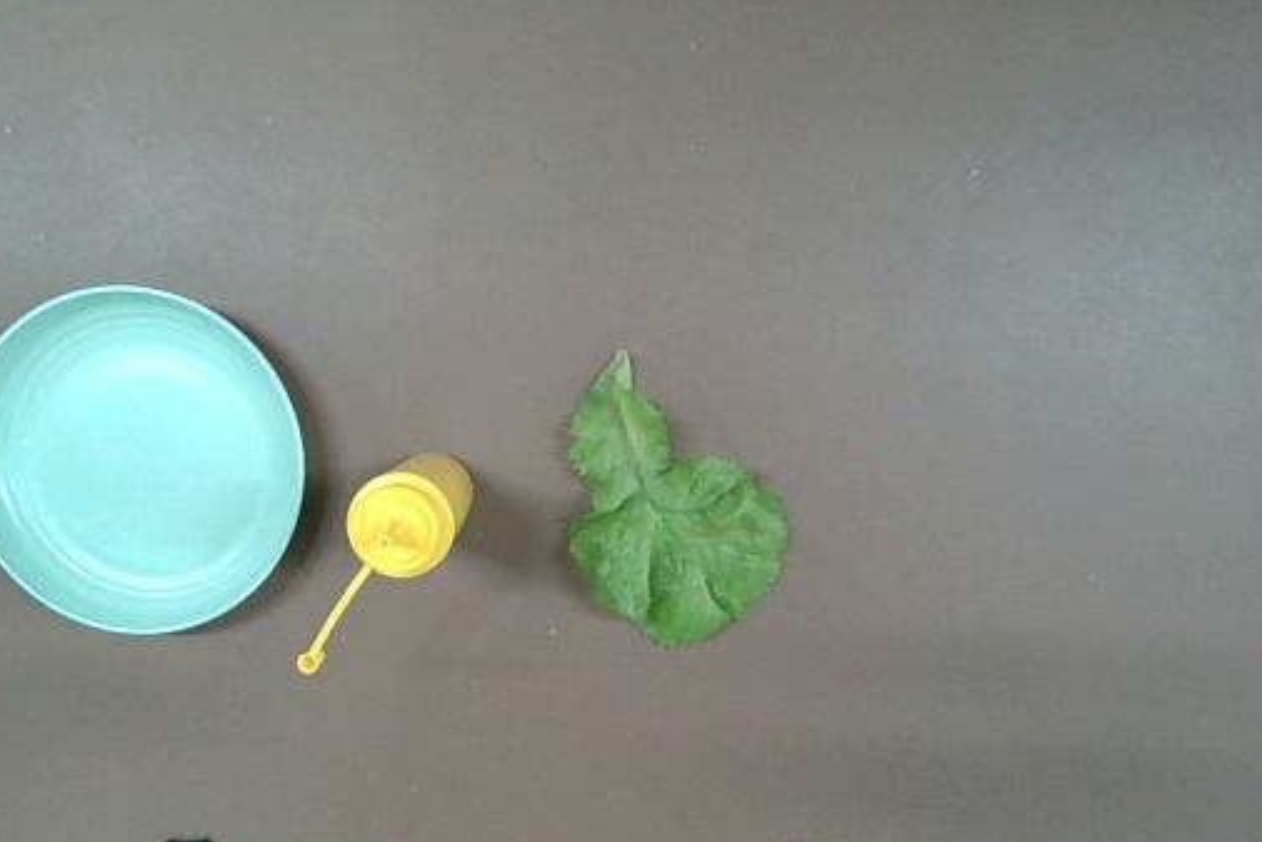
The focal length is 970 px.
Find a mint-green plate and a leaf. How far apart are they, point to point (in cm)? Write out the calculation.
Mint-green plate: pixel (131, 455), depth: about 56.5 cm
Leaf: pixel (680, 538), depth: about 56.1 cm
Difference in the image plane: about 32.5 cm
Depth difference = 56.5 - 56.1 = 0.4 cm
Distance = sqrt(difference in the image plane^2 + depth difference^2) = sqrt(32.5^2 + 0.4^2) = 32.5 cm
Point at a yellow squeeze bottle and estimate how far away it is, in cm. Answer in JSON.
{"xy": [408, 513], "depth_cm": 42.0}
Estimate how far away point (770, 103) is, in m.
0.533
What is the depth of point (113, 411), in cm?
56.1
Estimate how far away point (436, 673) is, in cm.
58.8
